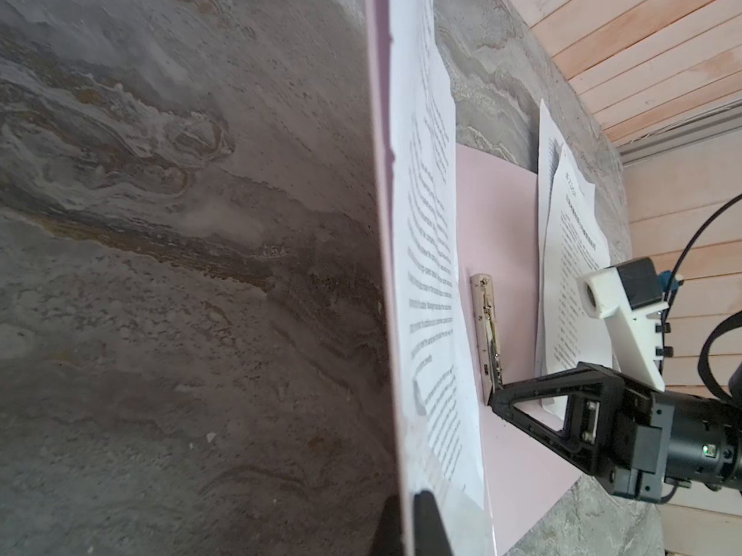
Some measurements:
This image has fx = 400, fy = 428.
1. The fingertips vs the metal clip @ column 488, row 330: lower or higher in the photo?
lower
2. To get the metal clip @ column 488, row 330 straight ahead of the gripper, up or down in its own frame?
down
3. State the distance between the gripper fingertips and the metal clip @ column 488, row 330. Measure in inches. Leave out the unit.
9.4
